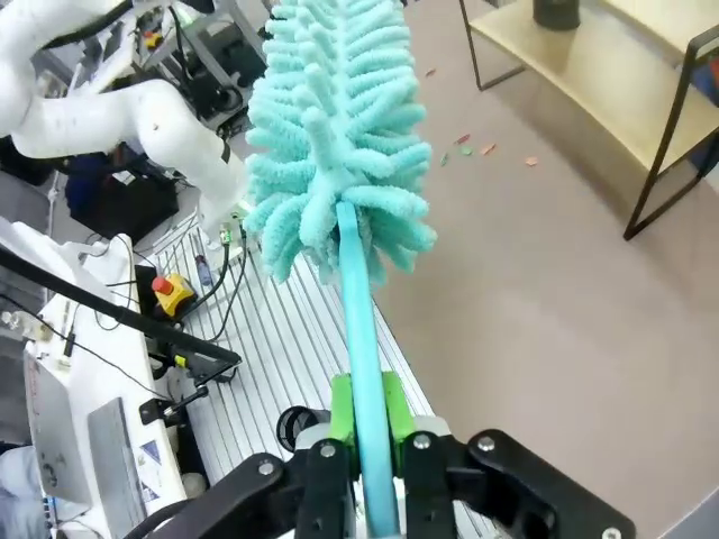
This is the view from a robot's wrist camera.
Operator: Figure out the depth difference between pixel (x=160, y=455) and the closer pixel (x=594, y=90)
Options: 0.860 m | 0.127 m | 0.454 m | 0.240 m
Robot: 0.240 m
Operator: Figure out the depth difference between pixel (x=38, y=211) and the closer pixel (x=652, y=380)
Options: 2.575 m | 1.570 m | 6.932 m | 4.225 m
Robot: 2.575 m
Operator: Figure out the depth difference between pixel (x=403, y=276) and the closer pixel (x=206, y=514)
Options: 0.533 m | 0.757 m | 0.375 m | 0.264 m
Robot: 0.533 m
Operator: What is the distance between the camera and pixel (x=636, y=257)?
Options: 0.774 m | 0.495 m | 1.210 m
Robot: 0.495 m
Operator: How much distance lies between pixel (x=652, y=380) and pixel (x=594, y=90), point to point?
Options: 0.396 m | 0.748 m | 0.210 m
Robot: 0.396 m
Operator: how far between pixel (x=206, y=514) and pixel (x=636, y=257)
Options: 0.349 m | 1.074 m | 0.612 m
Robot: 0.612 m
